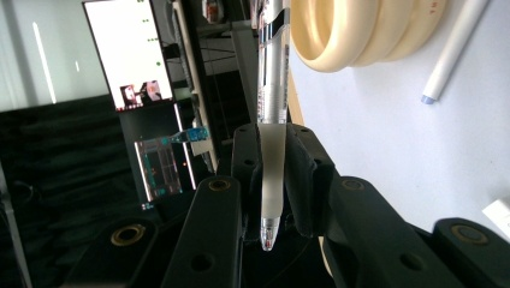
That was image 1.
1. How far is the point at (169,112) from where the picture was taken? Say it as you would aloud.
One hundred forty-eight centimetres.
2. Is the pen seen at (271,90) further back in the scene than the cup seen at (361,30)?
No.
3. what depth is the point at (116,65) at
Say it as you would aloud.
One hundred thirty-eight centimetres.
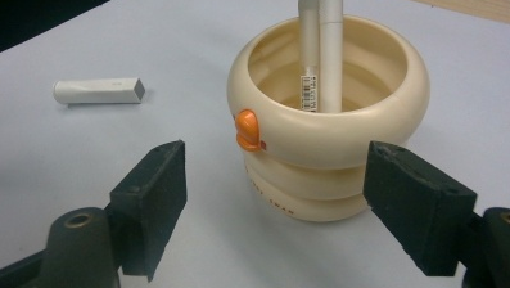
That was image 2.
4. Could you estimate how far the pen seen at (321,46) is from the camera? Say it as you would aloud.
Sixteen centimetres.
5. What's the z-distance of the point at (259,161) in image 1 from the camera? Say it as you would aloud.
Eight centimetres.
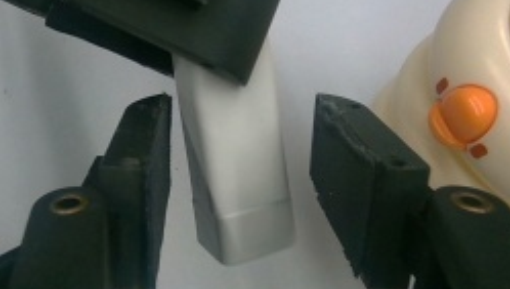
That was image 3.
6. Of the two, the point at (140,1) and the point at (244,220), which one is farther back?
The point at (244,220).
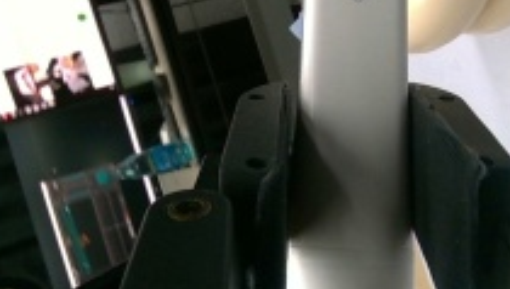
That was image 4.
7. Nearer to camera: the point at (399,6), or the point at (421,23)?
The point at (399,6).
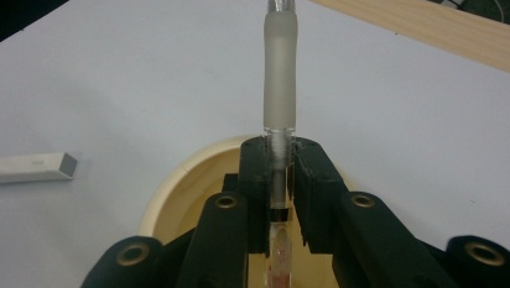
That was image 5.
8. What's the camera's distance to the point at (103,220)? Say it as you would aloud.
Twenty-two centimetres.
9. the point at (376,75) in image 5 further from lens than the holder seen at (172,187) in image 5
Yes.
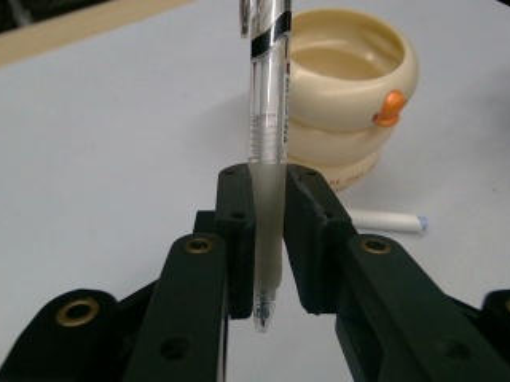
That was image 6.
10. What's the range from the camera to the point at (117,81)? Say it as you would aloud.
Thirty-three centimetres.
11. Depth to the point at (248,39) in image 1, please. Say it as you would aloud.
One hundred seventy-four centimetres.
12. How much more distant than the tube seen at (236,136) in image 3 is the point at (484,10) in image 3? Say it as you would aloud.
Four centimetres.
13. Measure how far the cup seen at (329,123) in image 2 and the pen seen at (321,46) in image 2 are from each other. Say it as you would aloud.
Six centimetres.
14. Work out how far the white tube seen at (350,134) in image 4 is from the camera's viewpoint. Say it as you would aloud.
Eight centimetres.
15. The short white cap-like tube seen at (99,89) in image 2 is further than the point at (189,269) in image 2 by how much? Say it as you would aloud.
Nine centimetres.
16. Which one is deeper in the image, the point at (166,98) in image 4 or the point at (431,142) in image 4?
The point at (166,98) in image 4.
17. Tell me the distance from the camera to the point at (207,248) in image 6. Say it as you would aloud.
Seven centimetres.
